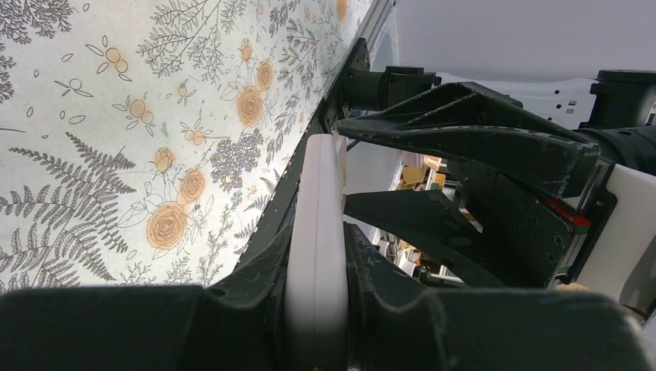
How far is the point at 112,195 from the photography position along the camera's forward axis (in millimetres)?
231

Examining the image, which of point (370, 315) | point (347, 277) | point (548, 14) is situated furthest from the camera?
point (548, 14)

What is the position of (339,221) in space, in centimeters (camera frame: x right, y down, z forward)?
(0.3, 1.1, 11.0)

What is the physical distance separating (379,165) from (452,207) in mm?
638

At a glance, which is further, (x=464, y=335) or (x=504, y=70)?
(x=504, y=70)

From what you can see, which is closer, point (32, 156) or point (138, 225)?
point (32, 156)

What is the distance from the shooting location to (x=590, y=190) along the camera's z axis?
0.136 meters

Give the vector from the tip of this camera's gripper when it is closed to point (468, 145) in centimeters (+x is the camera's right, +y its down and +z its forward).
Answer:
(6.7, -3.9, 0.5)

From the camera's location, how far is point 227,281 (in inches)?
3.31

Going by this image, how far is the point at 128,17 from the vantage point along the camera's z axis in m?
0.220

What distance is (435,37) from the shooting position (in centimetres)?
76.4

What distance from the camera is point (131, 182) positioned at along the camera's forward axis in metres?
0.243

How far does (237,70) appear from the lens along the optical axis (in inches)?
12.66

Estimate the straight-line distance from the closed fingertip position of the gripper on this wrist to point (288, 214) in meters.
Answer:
0.319

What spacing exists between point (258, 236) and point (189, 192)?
0.130m

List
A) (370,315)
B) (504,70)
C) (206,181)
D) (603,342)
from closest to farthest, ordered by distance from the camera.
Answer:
(603,342)
(370,315)
(206,181)
(504,70)

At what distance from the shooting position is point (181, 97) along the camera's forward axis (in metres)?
0.269

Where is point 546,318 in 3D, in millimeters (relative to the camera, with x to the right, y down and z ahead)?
(22, 13, 33)

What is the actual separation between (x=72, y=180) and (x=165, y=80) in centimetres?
9.7

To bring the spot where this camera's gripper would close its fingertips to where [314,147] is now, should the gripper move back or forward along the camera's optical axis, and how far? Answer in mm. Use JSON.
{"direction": "forward", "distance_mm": 20}

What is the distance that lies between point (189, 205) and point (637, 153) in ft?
1.029

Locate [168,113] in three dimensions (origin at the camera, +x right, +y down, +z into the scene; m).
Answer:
(-0.127, -0.060, 0.261)

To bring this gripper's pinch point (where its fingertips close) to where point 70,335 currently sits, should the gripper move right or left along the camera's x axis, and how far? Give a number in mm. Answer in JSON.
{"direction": "left", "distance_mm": 22}

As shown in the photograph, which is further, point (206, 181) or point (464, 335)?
point (206, 181)

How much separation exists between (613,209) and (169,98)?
0.283 m

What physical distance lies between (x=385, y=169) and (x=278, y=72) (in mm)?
573

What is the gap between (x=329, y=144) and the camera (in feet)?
0.563
